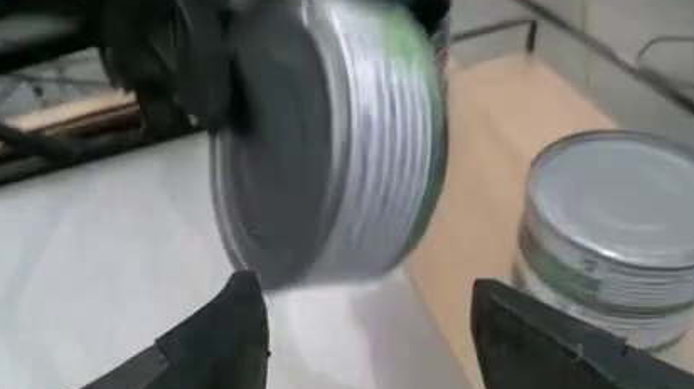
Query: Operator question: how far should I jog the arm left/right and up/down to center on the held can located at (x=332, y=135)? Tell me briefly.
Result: 0.8 cm left and 2.4 cm up, then it's aligned.
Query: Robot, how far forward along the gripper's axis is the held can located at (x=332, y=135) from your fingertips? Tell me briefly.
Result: Something like 3.8 cm.
